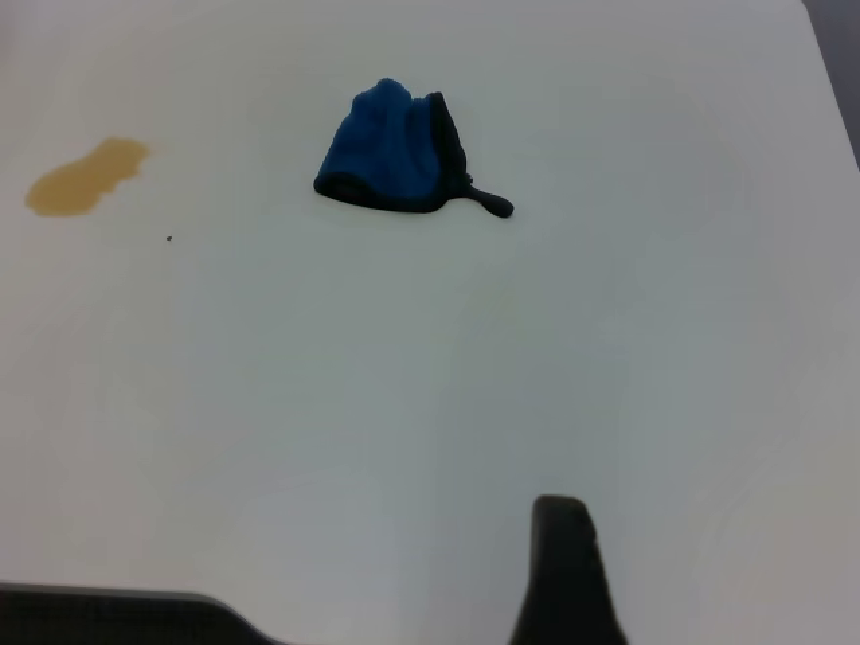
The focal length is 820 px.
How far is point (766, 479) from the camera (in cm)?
50.5
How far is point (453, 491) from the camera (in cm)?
49.4
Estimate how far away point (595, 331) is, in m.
0.559
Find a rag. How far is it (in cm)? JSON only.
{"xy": [390, 164], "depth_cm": 61.6}
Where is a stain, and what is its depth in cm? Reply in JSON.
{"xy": [86, 176], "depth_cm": 61.7}
